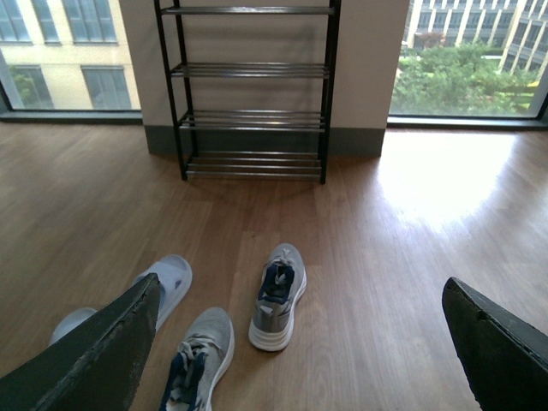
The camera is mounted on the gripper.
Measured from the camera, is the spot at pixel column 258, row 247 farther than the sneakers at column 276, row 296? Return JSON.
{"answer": true}
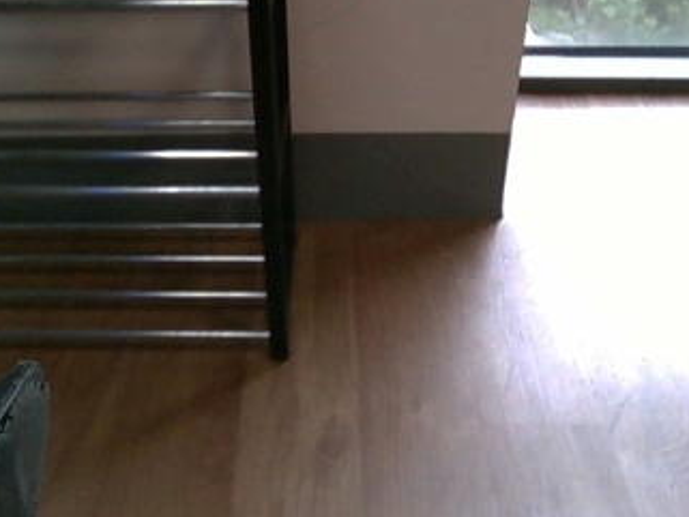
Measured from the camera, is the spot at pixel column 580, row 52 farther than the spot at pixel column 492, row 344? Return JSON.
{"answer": true}
